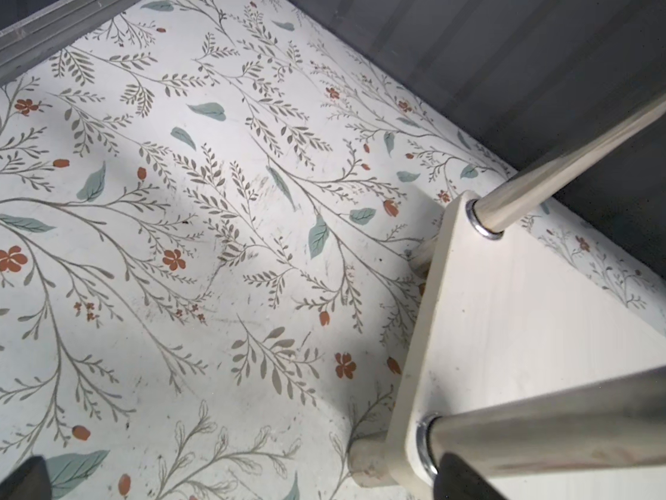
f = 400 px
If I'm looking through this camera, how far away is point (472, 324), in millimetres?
251 millimetres.
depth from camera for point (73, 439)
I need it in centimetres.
Roughly 16.8 centimetres from the viewpoint.
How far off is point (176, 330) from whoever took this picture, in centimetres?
The depth is 21.9 centimetres.
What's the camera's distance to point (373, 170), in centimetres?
The depth is 38.3 centimetres.
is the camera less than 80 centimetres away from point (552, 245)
yes
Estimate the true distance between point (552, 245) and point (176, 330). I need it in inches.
It comes to 15.9 inches.
